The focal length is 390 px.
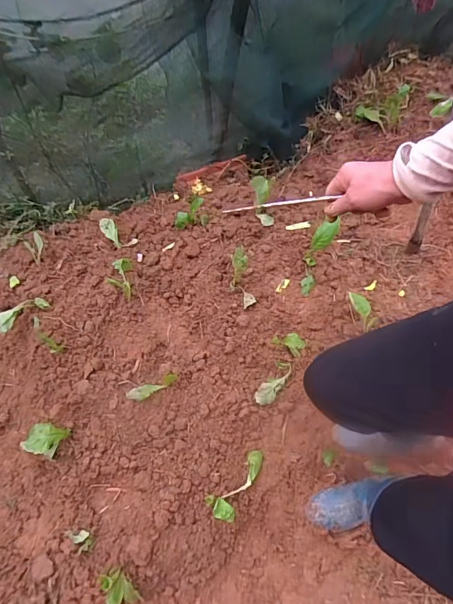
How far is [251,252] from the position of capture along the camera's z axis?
135.0 cm

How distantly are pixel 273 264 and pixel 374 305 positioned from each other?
0.369 meters

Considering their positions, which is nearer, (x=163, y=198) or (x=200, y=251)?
(x=200, y=251)

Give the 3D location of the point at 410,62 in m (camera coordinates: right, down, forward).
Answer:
(0.920, -1.191, 1.924)

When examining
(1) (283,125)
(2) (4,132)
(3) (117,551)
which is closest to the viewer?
(3) (117,551)

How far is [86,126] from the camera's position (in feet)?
5.363

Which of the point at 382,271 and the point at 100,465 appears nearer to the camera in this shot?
the point at 100,465

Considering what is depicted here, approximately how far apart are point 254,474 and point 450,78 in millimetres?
2020

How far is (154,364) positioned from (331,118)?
59.17 inches

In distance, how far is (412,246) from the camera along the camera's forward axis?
136.2cm

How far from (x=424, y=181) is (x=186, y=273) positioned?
37.28 inches

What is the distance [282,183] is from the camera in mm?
1745

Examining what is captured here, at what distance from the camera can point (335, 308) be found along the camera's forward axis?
1.225 m

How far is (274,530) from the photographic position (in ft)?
3.136

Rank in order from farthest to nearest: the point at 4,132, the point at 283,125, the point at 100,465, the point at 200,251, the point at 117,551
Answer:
the point at 283,125
the point at 4,132
the point at 200,251
the point at 100,465
the point at 117,551

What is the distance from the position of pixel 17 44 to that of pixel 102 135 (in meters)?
0.424

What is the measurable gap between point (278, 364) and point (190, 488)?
1.307 feet

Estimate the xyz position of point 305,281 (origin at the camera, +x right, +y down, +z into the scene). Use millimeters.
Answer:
(263, -68, 1277)

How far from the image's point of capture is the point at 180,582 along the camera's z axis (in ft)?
2.910

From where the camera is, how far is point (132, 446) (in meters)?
1.006

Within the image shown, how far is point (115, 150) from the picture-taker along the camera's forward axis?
5.785ft

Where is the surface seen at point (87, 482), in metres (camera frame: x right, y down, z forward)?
(-0.354, 0.460, 0.983)
